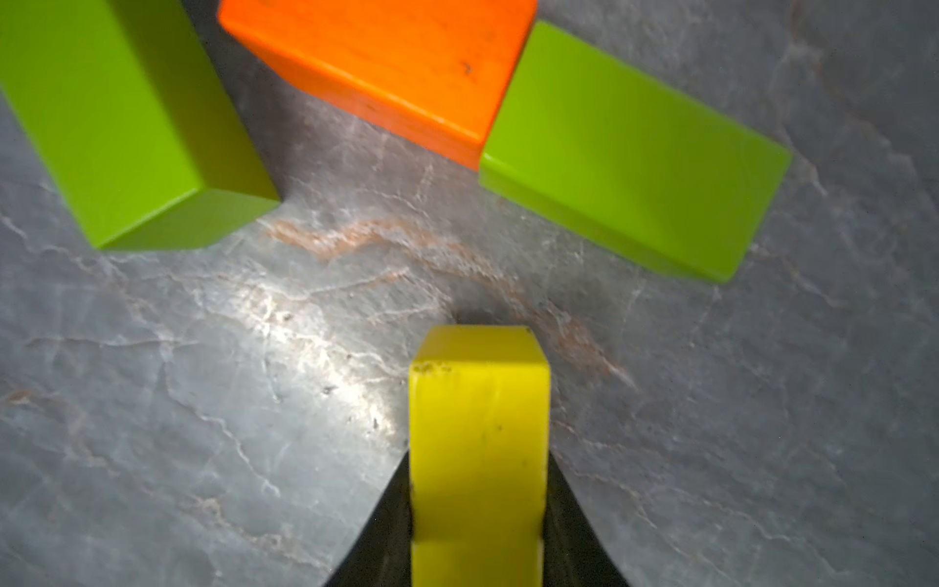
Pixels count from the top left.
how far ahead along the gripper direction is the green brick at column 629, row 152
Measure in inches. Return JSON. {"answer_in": 0.4}
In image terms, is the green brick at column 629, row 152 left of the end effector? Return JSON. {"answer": false}
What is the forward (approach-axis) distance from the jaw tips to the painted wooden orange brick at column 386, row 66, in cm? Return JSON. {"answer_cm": 1.6}
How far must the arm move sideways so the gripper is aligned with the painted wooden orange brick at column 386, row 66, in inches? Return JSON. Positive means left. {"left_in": 0.7}
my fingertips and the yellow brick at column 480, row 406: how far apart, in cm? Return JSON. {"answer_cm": 4.0}
